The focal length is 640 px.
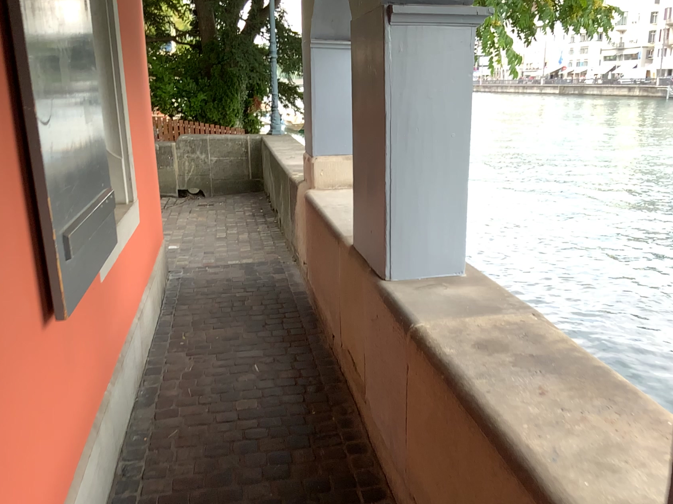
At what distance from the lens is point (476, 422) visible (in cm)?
142

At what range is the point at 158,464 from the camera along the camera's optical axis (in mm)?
2472

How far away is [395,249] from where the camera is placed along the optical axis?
227cm

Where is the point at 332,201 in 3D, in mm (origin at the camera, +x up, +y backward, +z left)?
(279, -3555, 22)

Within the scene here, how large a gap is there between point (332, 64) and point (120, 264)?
2.00 meters

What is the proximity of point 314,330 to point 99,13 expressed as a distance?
79.4 inches

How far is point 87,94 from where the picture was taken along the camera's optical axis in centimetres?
221

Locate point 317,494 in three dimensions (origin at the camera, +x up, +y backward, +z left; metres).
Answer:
(-0.87, -2.28, 0.07)

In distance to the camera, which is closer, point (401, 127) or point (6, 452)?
point (6, 452)

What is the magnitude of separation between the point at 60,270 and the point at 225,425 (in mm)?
1317

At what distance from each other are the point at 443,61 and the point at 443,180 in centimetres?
40

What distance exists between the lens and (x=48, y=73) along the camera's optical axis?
176 cm

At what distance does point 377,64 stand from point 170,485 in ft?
5.51

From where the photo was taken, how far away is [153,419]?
9.28ft

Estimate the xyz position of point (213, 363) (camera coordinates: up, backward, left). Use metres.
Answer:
(-0.59, -3.38, 0.66)

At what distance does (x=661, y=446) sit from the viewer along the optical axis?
126 cm

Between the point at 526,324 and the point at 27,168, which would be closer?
the point at 27,168

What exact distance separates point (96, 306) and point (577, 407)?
5.60ft

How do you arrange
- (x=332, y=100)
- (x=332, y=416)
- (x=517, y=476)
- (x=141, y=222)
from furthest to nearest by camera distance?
1. (x=332, y=100)
2. (x=141, y=222)
3. (x=332, y=416)
4. (x=517, y=476)

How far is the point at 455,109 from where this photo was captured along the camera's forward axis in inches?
86.6

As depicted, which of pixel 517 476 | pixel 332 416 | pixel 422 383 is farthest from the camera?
pixel 332 416

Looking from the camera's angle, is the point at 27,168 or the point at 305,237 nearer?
the point at 27,168

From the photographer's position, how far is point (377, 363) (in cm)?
233
